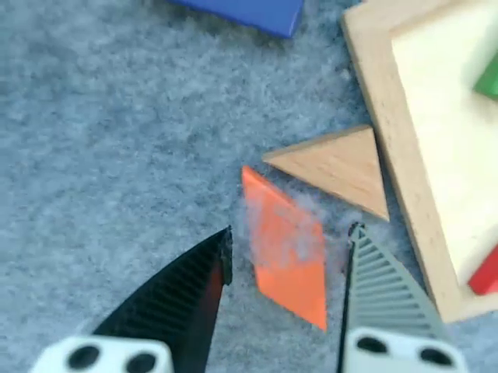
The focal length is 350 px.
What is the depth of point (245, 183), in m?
0.111
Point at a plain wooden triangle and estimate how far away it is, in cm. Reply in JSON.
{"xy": [340, 166], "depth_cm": 10.8}
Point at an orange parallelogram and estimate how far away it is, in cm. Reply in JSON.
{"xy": [285, 247], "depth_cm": 11.6}
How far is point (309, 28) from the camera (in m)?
0.100
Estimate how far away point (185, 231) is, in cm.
12.7
